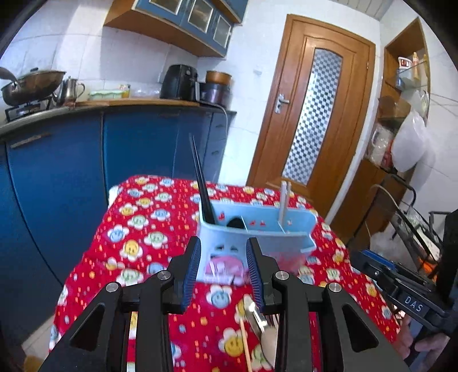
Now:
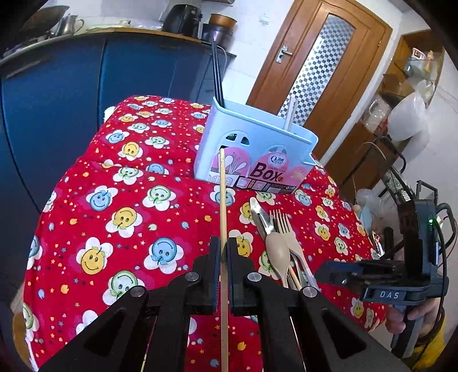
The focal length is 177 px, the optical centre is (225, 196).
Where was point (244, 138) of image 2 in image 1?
[232, 247]
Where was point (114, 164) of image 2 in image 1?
[116, 264]
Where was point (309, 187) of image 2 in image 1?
[315, 260]
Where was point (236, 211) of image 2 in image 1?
[231, 310]
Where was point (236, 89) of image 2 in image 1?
[241, 148]
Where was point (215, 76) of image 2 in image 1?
[198, 179]
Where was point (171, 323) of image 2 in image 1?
on the gripper
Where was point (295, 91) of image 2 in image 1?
[298, 140]
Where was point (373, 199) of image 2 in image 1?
[386, 244]
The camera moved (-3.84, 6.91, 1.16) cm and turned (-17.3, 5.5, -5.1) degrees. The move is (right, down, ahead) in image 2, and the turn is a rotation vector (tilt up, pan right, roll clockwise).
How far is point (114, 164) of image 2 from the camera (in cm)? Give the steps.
In image 1: (116, 264)
Lens distortion: too large to triangulate
Depth by eye ≈ 22.5 cm
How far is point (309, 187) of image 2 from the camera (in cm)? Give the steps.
In image 1: (315, 260)
Lens distortion: too large to triangulate
Depth by eye ≈ 38.3 cm
